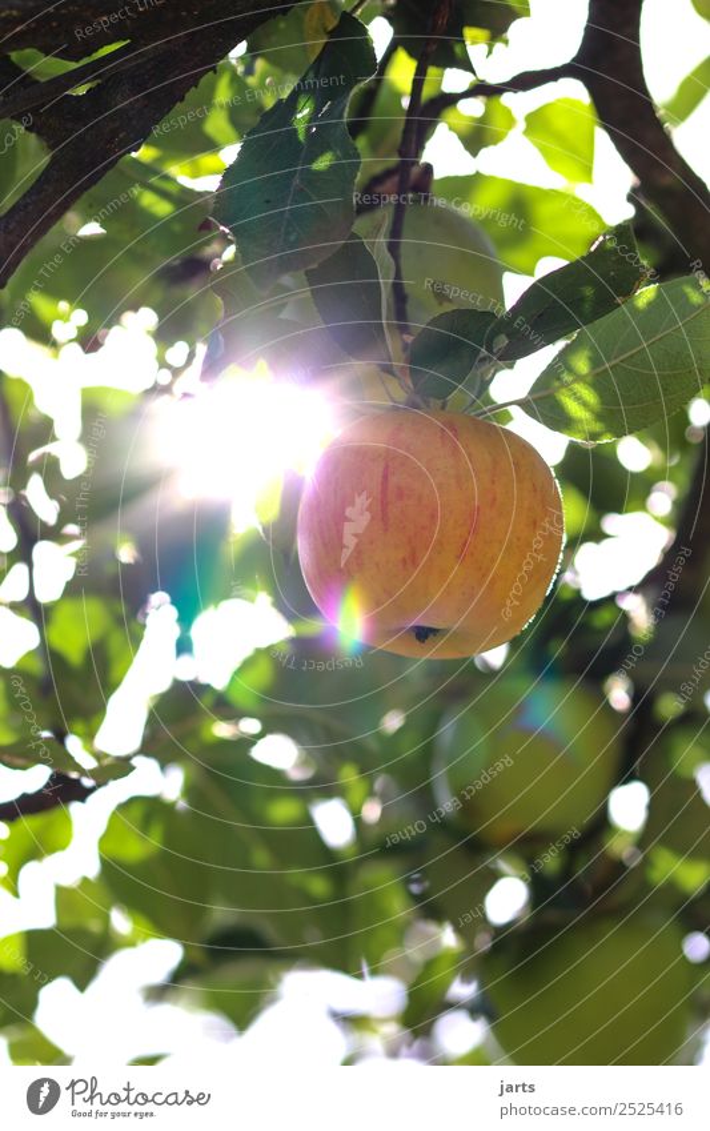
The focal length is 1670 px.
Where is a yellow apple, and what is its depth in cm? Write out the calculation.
Location: (430, 533)
Edges: (297, 525), (561, 541)
Span in the image = sqrt((561 - 297)^2 + (541 - 525)^2) = 264 px
Physical span ≈ 7.1 cm
Depth = focal length * physical span / span in the image = 1670 * 7.1 / 264 = 44.9 cm
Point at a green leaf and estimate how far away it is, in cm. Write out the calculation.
Location: (300, 167)
Edges: (255, 281), (356, 20)
Span in the image = sqrt((356 - 255)^2 + (281 - 20)^2) = 280 px
Physical span ≈ 7.3 cm
Depth = focal length * physical span / span in the image = 1670 * 7.3 / 280 = 43.5 cm
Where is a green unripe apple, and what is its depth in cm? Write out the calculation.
Location: (590, 994)
Edges: (492, 1005), (689, 983)
Span in the image = sqrt((689 - 492)^2 + (1005 - 983)^2) = 198 px
Physical span ≈ 7.0 cm
Depth = focal length * physical span / span in the image = 1670 * 7.0 / 198 = 59.0 cm
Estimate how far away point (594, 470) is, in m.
0.661
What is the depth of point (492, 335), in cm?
45.3
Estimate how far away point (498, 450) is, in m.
0.448
